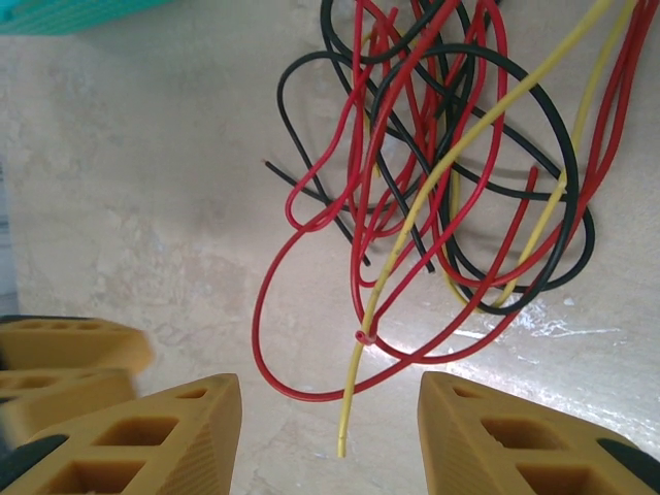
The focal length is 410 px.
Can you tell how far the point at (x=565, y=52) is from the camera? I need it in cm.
15.7cm
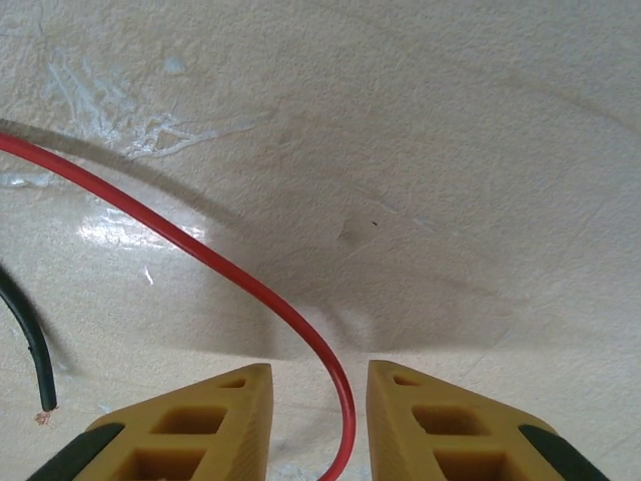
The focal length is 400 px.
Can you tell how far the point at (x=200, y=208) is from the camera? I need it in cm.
8.5cm
